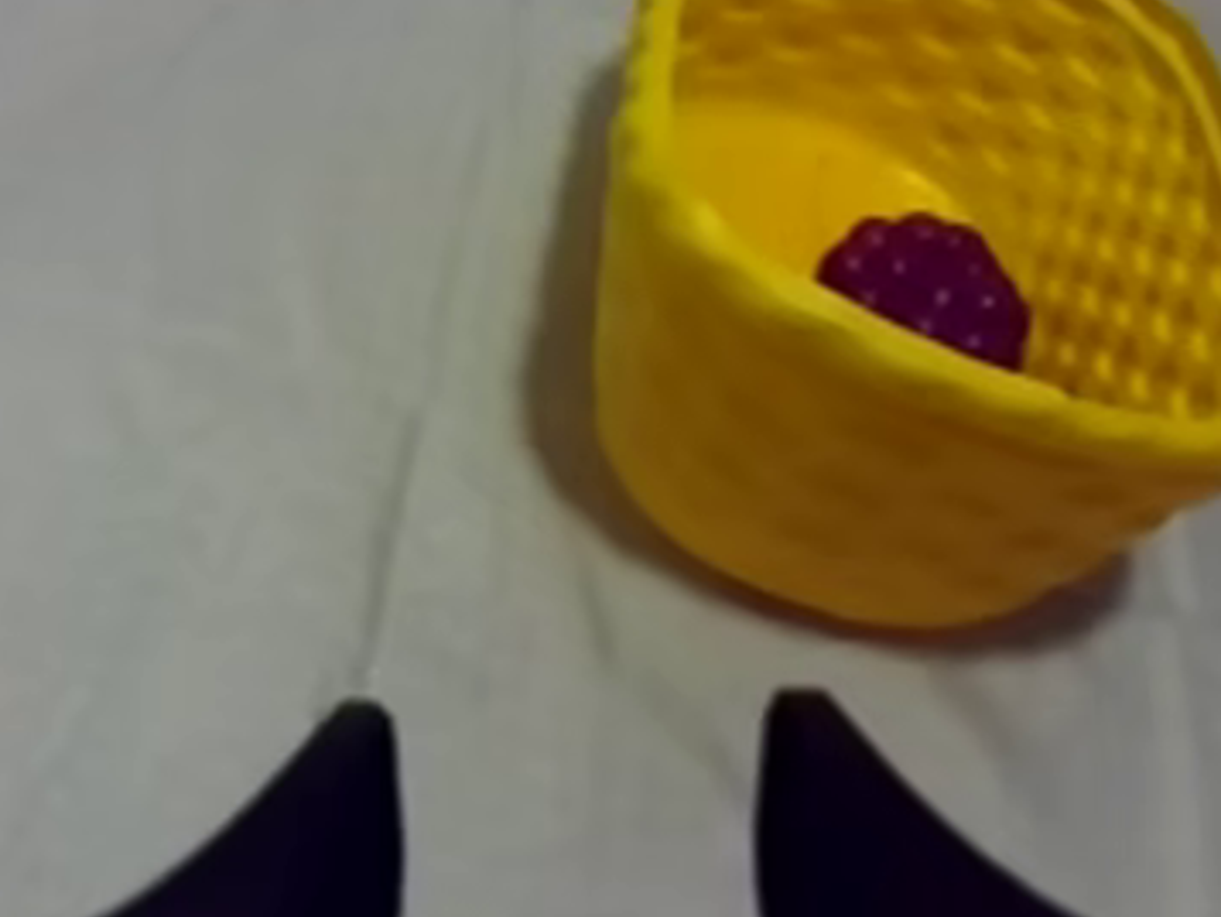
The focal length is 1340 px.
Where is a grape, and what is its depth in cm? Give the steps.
Location: (931, 285)
Opposite edges: (845, 238), (1027, 317)
Apparent size = √((1027 − 845)² + (317 − 238)²) = 198 px
Actual size ≈ 5.6 cm
Distance from the camera = focal length × actual size / apparent size = 1340 × 5.6 / 198 = 37.9 cm
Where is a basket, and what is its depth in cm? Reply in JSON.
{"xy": [815, 473], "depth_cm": 28.2}
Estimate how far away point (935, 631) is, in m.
0.34
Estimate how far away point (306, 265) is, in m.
0.35
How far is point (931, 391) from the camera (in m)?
0.25
